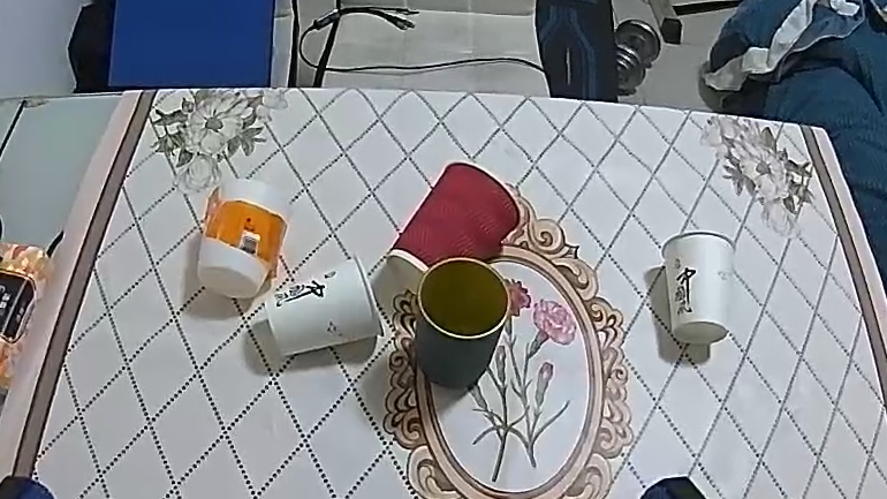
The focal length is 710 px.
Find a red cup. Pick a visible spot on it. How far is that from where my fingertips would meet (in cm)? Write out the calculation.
Where the fingertips would meet: pixel (340, 457), depth ≈ 13.1 cm
Red cup: pixel (468, 212), depth ≈ 61.5 cm
Forward = object depth - fingertip depth = 61.5 - 13.1 = 48.4 cm
Right of the fingertips ≈ 11.1 cm
Down from the fingertips ≈ -8.8 cm
Total distance = √(forward² + right² + down²) = √(48.4² + 11.1² + (-8.8)²) = 50.4 cm
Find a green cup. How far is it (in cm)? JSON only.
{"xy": [462, 305], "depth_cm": 55.7}
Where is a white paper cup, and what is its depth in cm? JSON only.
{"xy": [698, 258], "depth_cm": 59.2}
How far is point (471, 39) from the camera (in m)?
1.326
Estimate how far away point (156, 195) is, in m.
0.731
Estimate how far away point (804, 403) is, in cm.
57.0
